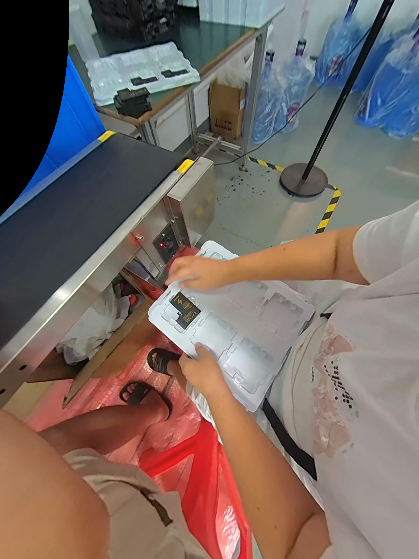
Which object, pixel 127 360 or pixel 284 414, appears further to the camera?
pixel 127 360

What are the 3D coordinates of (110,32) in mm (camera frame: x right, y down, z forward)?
(-389, -969, 693)

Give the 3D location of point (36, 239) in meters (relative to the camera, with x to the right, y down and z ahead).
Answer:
(-0.377, -0.086, 0.385)

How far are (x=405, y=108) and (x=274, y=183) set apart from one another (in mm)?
1256

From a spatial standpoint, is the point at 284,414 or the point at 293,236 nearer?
the point at 284,414

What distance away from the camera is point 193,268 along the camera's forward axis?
34.6cm

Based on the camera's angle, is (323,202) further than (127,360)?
Yes

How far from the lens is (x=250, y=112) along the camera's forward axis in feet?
4.283

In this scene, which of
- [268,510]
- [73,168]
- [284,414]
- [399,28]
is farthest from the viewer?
[399,28]

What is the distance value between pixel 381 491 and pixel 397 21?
2.759 meters

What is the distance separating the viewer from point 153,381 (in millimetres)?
872

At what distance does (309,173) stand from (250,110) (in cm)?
63.1

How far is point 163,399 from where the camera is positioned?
826 mm

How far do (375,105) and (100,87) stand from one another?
2.180m

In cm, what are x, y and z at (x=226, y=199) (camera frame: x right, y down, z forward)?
(12.4, -59.9, 131.9)

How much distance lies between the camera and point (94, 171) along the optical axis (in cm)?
41.6

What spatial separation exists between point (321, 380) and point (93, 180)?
1.937 ft

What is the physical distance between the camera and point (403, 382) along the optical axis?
0.480 ft

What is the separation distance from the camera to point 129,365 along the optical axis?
84.5cm

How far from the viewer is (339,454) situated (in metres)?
0.157

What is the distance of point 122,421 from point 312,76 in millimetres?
2408

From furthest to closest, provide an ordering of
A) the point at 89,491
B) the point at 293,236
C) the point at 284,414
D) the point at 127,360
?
the point at 293,236
the point at 127,360
the point at 284,414
the point at 89,491

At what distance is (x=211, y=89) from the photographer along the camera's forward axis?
4.399 feet
